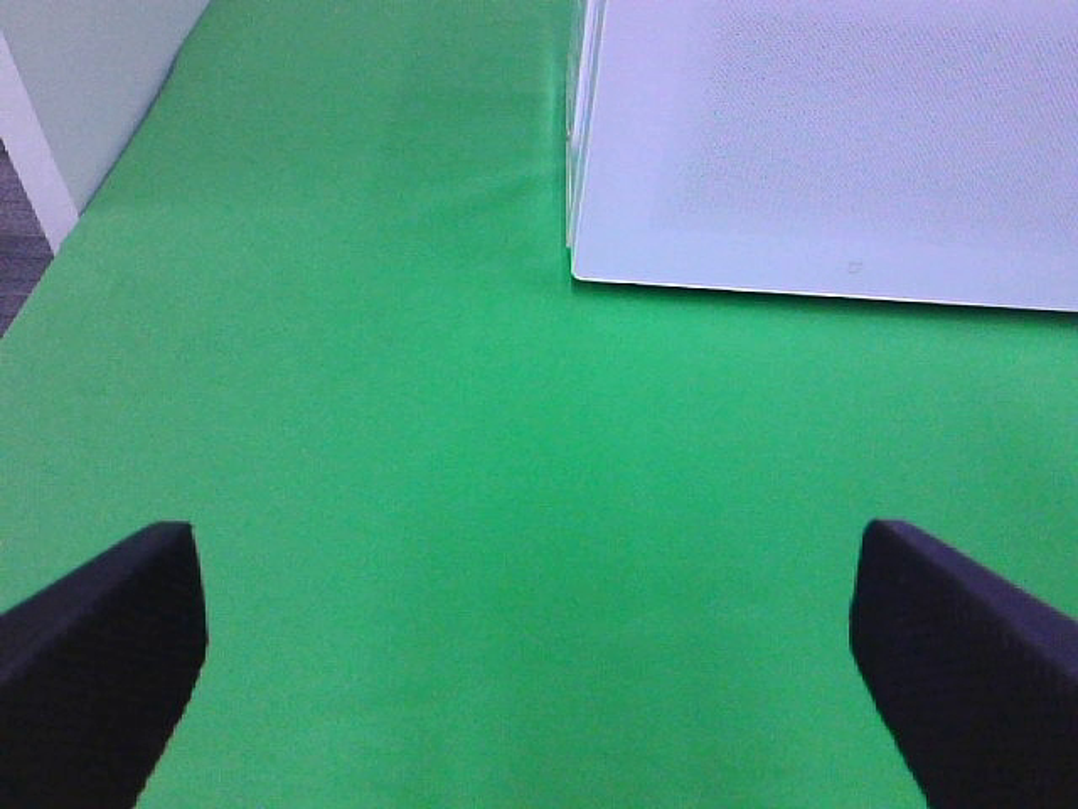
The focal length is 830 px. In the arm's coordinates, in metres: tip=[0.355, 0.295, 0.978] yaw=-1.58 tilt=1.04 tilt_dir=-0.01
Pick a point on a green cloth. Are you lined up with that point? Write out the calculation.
Green cloth: at (529, 521)
Where the gripper would land, going straight down: below the image
Error right in the image ≈ 0.003 m
Error up in the image ≈ 0.141 m
Image right, in the arm's axes = (cos(yaw), sin(yaw)) = (cos(-1.58), sin(-1.58)) = (-0.009, -1.000)
Image up, in the arm's axes = (-sin(yaw), cos(yaw)) = (1.000, -0.009)
Move = error right * image right + error up * image up = 0.003 * (-0.009, -1.000) + 0.141 * (1.000, -0.009) = (0.141, -0.004) m
Goal = tip + move = (0.355, 0.295) + (0.141, -0.004) = (0.496, 0.291) m
Distance to move = sqrt(0.141^2 + (-0.004)^2) = 0.141 m
Lined up (within 0.02 m)? 0.141 >= 0.02, so no
